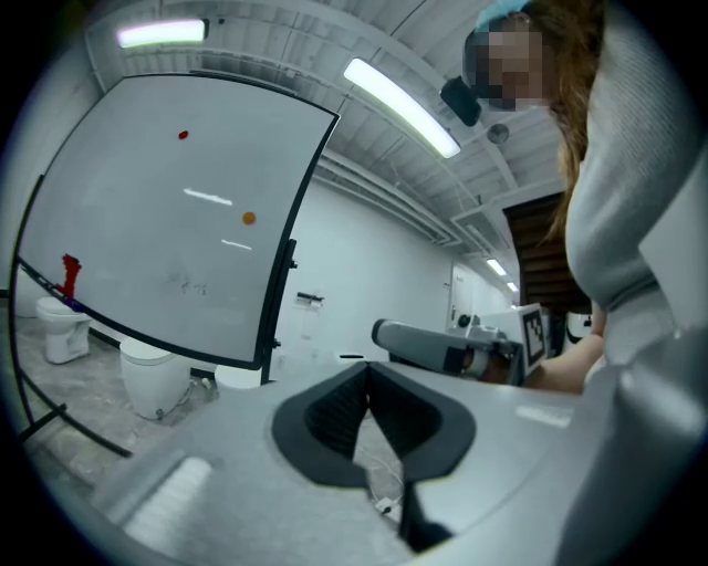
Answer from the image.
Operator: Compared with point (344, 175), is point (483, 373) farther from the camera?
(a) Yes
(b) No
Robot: b
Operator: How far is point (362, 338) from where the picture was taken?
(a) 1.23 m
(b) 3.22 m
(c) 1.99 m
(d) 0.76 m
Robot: c
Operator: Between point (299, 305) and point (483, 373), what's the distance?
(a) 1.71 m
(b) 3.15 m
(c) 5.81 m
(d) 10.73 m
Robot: a
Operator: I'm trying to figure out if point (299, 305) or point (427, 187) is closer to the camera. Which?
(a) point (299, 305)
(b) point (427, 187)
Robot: a
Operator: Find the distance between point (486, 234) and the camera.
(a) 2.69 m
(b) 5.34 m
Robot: a
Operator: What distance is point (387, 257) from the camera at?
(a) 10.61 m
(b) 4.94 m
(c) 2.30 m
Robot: c
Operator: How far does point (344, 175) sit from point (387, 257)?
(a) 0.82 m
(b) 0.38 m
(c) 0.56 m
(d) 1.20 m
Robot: d
